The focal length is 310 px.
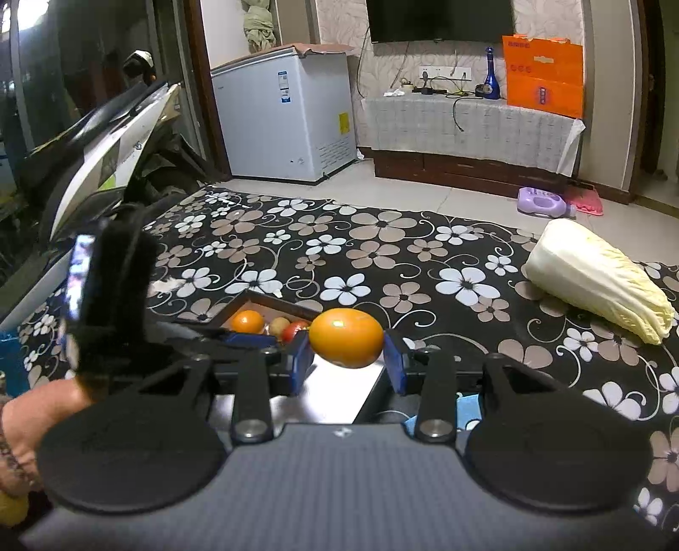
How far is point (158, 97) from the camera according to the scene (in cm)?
96.9

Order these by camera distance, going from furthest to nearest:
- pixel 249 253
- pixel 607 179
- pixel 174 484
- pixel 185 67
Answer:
1. pixel 185 67
2. pixel 607 179
3. pixel 249 253
4. pixel 174 484

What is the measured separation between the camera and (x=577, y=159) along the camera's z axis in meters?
1.390

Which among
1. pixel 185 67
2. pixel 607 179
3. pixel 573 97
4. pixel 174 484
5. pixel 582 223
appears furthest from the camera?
pixel 185 67

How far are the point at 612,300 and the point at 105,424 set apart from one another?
0.375 metres

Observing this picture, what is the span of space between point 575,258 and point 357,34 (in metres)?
2.176

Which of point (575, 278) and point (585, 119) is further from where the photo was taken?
point (585, 119)

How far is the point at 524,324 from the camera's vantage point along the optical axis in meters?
0.285

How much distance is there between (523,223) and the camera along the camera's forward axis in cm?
130.3

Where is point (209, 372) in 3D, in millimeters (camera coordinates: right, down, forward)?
(-38, 31, 78)

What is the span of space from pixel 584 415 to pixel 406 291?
305 millimetres

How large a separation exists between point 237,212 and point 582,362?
0.603 meters

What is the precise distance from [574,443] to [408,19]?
7.130 ft

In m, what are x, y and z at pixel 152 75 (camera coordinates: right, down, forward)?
(-0.837, -0.808, 1.010)

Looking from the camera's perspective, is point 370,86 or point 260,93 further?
point 370,86

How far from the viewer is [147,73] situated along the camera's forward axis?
3.174ft

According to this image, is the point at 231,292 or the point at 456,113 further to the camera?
the point at 456,113

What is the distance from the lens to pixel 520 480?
0.037m

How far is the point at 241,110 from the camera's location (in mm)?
1863

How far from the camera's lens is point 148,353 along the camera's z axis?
0.432ft

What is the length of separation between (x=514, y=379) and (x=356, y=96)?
2308mm

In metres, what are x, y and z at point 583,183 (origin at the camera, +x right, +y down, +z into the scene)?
(1.486, -0.479, 1.505)

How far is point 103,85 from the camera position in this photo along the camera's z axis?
1.685m
